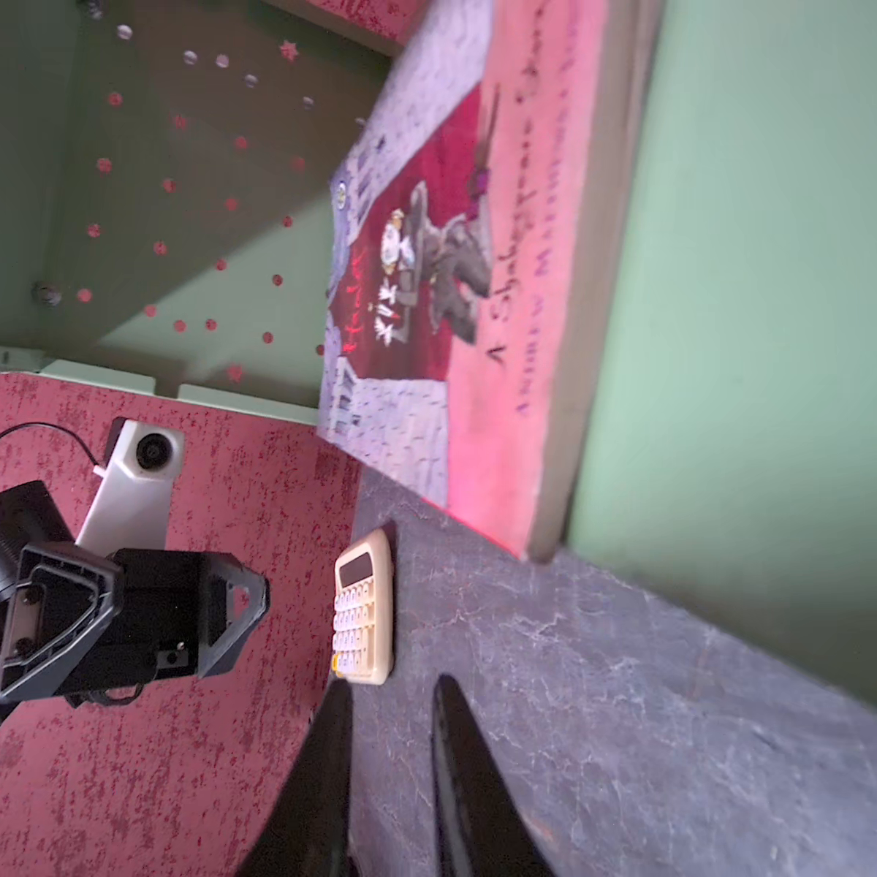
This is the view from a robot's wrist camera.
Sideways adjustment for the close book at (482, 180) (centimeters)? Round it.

2 centimeters to the right

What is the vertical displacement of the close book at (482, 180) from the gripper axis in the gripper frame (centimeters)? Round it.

9 centimeters up

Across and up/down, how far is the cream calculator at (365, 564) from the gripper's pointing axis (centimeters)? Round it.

2 centimeters to the left, 24 centimeters down

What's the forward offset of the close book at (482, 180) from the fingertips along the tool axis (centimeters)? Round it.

approx. 7 centimeters

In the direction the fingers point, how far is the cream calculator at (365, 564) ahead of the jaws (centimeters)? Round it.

approx. 32 centimeters

